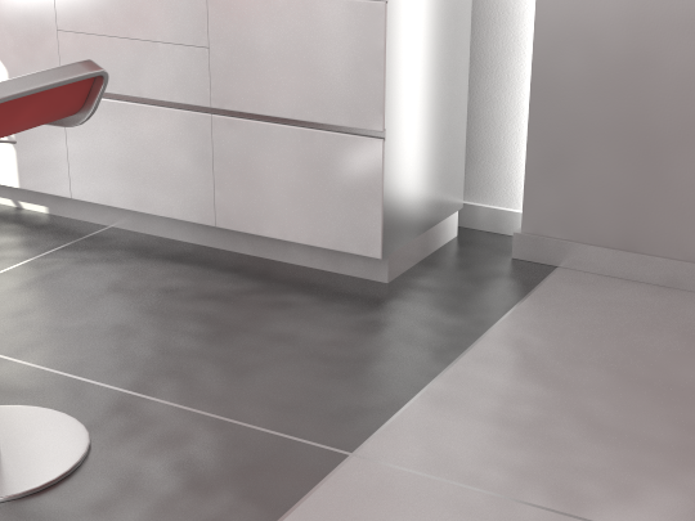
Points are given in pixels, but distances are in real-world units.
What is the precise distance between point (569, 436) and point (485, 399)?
0.83 ft

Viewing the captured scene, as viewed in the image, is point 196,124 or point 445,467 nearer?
point 445,467

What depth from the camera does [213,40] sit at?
348 centimetres

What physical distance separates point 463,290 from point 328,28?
871 millimetres

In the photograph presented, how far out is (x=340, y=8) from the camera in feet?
10.6

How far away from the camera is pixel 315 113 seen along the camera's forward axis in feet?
11.1

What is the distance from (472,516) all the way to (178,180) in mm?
1809

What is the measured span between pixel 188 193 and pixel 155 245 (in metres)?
0.23

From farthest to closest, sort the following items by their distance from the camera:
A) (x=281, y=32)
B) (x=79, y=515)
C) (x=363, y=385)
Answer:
(x=281, y=32)
(x=363, y=385)
(x=79, y=515)

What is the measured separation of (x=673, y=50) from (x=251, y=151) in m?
1.29

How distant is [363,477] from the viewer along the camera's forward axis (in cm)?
243

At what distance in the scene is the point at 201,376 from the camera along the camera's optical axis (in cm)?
289

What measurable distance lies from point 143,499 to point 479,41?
6.79 ft

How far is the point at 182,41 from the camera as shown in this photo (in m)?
3.54

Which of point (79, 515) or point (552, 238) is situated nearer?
point (79, 515)

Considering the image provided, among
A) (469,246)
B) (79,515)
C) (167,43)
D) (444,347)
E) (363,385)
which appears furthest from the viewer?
(469,246)

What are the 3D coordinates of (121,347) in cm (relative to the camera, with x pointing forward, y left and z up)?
(304, 60, -23)

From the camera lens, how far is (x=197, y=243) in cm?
382

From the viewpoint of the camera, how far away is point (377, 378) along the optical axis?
2874 mm

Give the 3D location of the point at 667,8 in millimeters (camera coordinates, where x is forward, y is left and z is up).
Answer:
(3247, -917, 723)

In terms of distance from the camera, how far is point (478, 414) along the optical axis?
2.69m

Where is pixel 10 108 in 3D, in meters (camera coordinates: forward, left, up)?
(2.12, 0.61, 0.28)

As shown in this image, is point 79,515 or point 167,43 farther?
point 167,43
